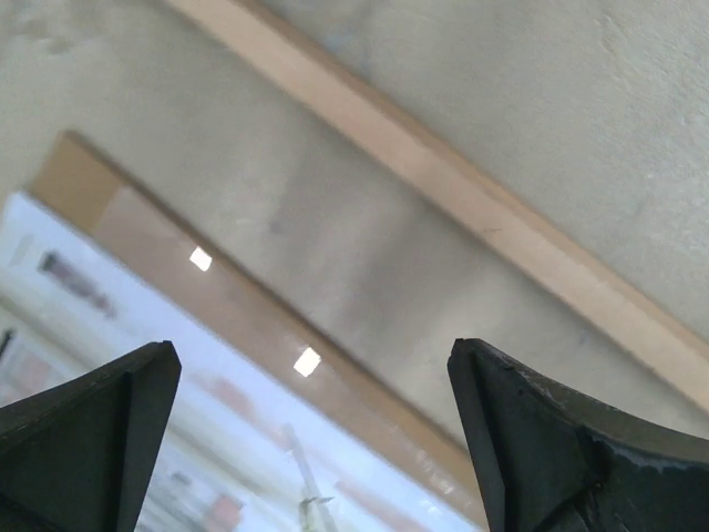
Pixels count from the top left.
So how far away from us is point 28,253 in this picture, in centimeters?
Depth: 22.6 cm.
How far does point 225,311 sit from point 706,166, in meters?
roughly 0.199 m
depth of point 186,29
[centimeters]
Around 19.5 cm.
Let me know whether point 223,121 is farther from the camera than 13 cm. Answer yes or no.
Yes.
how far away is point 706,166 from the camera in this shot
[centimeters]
Approximately 17.6 cm.
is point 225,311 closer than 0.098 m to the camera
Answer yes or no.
No.
